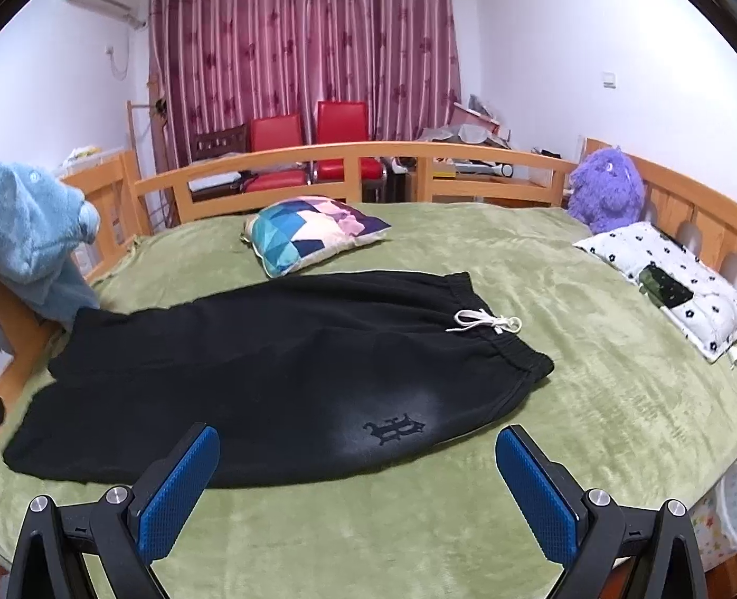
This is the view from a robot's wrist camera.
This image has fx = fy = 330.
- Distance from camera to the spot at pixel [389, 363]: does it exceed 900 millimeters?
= No
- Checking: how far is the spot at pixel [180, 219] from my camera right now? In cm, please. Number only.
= 111
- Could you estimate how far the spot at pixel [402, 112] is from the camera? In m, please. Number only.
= 2.25
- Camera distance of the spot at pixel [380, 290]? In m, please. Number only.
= 0.62
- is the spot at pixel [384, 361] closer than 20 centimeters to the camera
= No
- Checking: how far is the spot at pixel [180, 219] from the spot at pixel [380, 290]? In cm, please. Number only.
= 95
